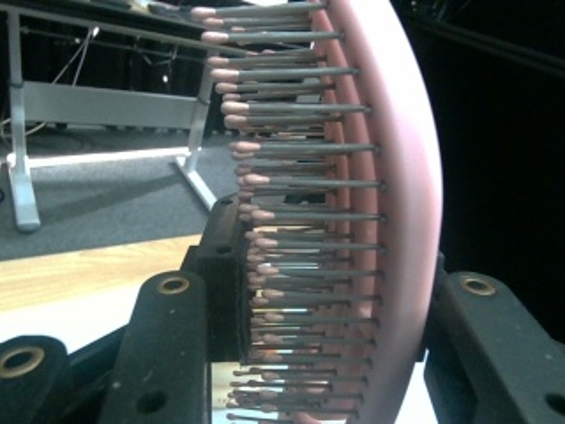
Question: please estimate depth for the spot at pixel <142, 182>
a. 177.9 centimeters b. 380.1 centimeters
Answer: a.

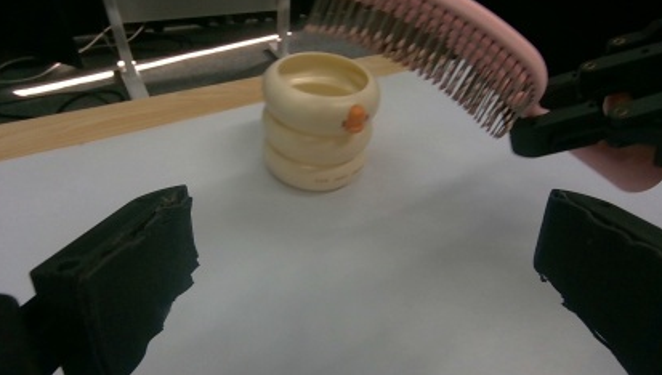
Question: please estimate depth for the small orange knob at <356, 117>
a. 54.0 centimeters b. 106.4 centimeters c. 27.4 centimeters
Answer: c.

